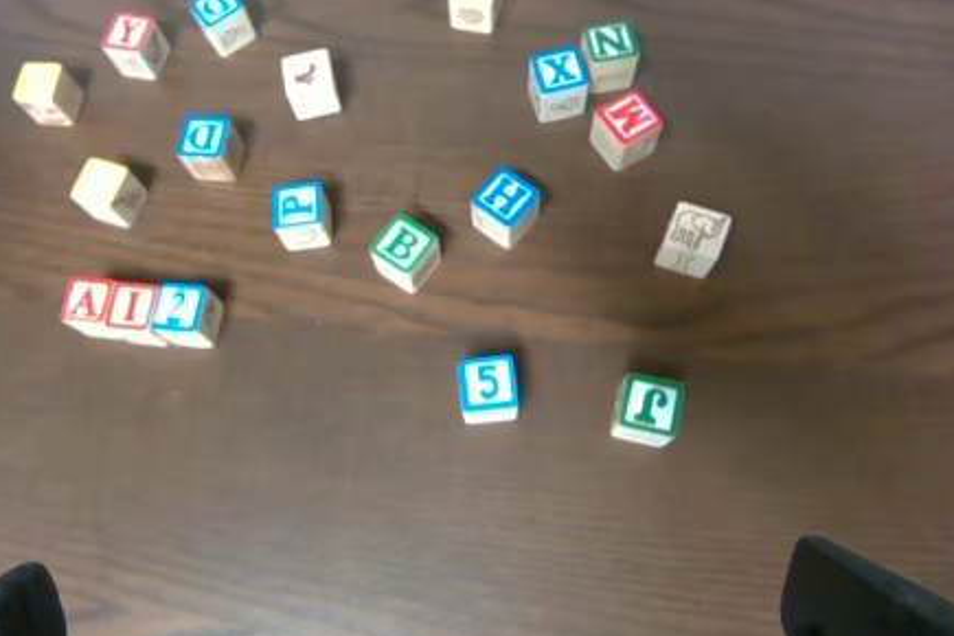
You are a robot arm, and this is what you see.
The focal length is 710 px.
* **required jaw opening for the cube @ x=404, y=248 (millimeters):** 37
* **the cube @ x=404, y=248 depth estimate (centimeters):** 41.4
